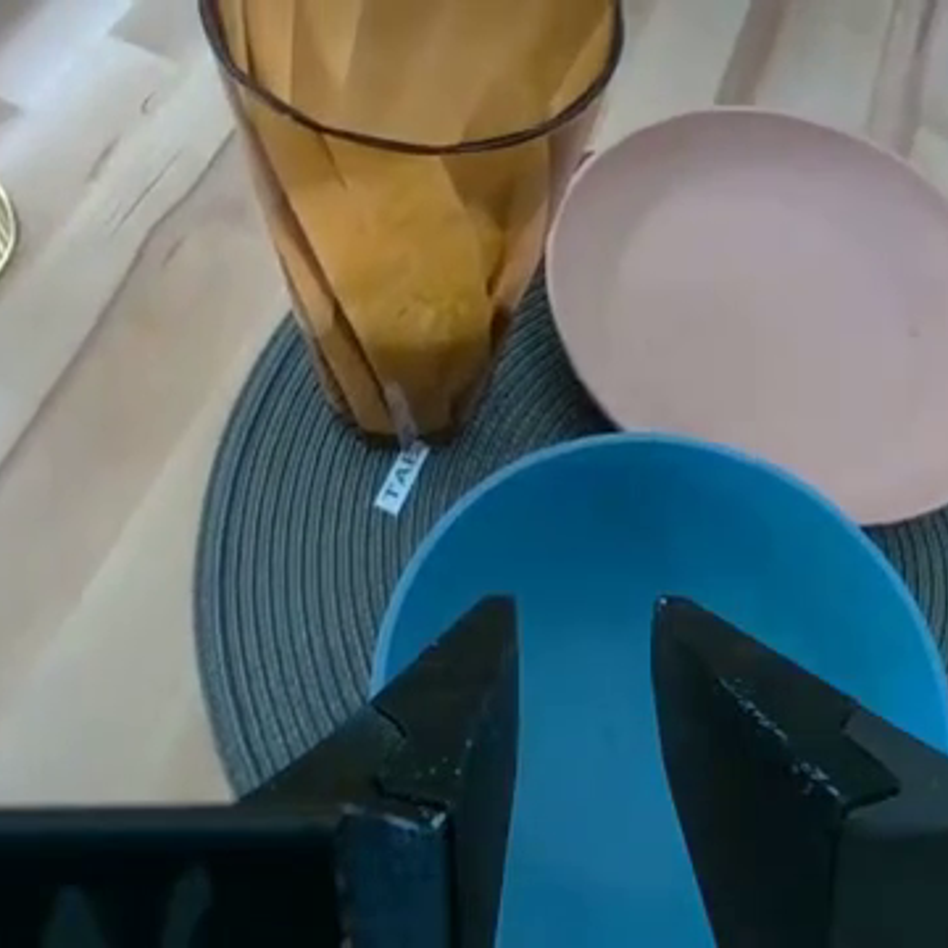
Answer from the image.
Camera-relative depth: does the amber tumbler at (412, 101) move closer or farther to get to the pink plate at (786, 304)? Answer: farther
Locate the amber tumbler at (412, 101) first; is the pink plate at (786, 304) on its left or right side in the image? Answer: right
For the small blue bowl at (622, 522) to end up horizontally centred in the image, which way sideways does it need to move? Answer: left
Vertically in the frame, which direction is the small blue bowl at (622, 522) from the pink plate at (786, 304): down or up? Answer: down
